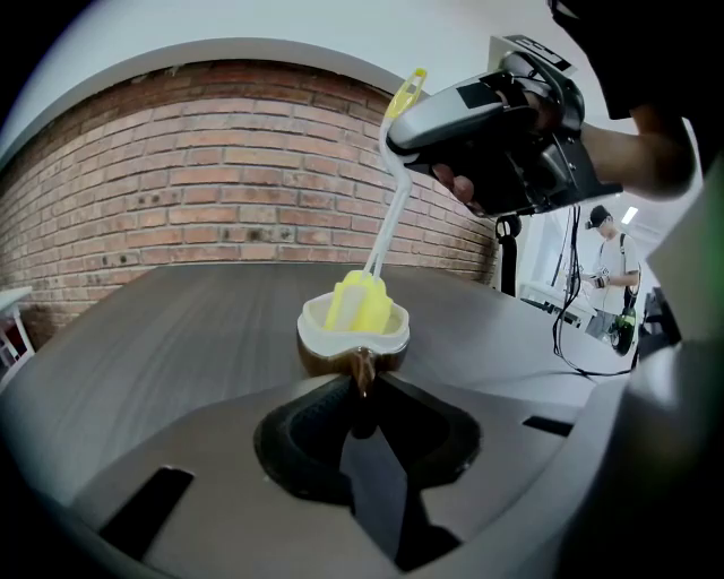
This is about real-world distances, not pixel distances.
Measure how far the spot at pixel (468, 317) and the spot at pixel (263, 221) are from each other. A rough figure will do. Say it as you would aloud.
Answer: Sixty-one centimetres.
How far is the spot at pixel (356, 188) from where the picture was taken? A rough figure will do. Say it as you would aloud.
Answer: Fifty-four centimetres.
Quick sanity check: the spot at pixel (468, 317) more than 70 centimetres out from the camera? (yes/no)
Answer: No.
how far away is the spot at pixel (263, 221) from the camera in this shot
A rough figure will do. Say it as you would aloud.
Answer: Forty-six centimetres.
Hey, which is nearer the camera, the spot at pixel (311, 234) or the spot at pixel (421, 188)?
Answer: The spot at pixel (311, 234).
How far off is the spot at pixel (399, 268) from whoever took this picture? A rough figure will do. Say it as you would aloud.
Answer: Sixty-seven centimetres.
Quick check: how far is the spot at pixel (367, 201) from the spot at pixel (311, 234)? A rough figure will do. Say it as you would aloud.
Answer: Twenty-three centimetres.
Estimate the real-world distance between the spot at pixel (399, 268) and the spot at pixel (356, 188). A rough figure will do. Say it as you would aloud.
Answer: Thirty-four centimetres.
